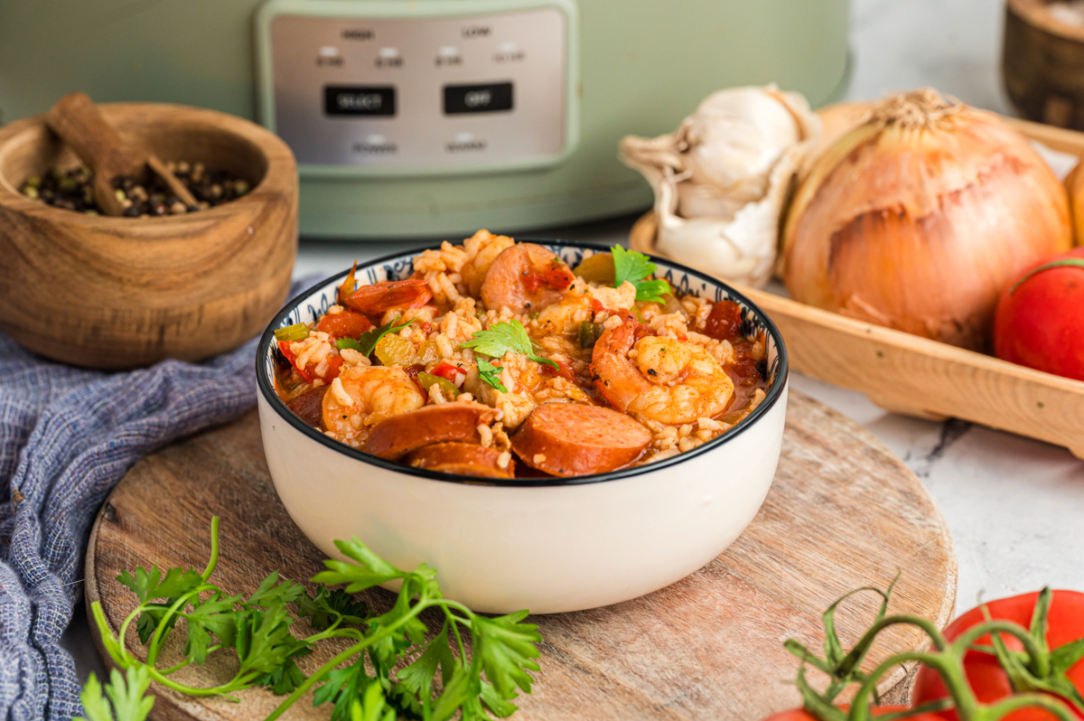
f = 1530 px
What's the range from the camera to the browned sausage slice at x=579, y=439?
40.9 centimetres

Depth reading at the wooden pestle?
56.6 centimetres

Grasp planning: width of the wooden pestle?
1.6 centimetres

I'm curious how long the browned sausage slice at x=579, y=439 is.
3.7 centimetres

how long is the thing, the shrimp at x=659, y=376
4.2 centimetres

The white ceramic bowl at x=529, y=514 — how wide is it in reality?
13.1 centimetres

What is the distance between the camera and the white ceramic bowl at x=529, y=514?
39.6 centimetres

